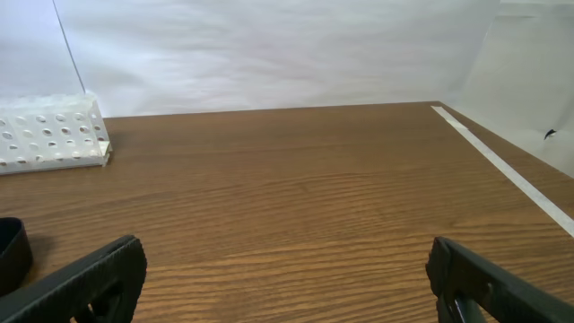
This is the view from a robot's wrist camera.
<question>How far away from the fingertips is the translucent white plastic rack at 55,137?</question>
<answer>16.6 inches</answer>
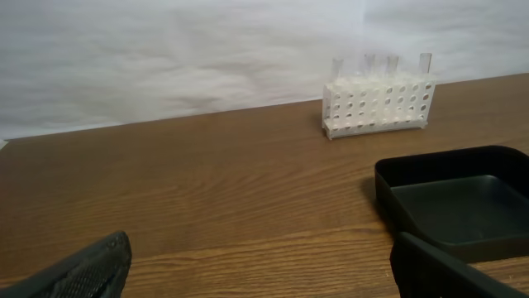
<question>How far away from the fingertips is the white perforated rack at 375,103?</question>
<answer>16.2 inches</answer>
